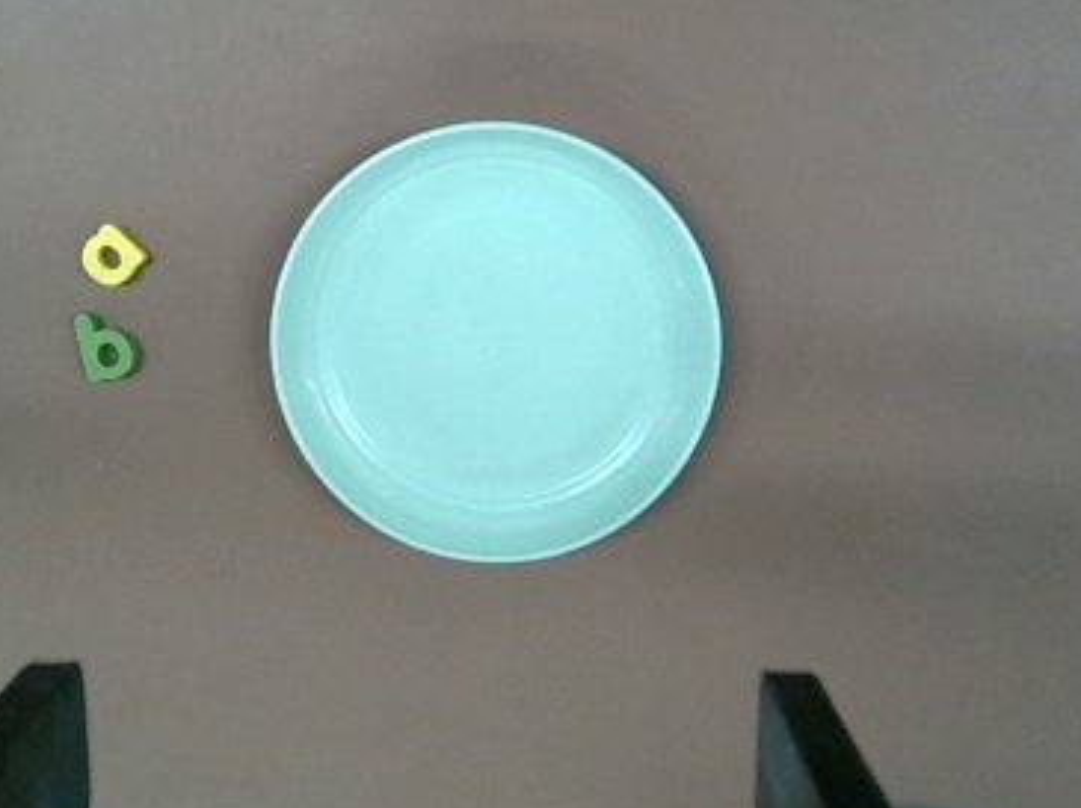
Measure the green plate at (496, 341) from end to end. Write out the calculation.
True size: about 20.1 cm
Edge pixels: (337, 183), (655, 501)
Apparent size = sqrt((655 - 337)^2 + (501 - 183)^2) = 450 px
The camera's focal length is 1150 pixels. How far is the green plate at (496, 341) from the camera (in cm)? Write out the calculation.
Depth = focal length * true size / apparent size = 1150 * 20.1 / 450 = 51.4 cm
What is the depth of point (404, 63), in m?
0.515
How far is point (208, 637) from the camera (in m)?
0.561
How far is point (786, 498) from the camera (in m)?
0.537
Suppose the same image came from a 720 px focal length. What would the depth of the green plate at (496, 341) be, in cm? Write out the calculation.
Depth = focal length * true size / apparent size = 720 * 20.1 / 450 = 32.2 cm
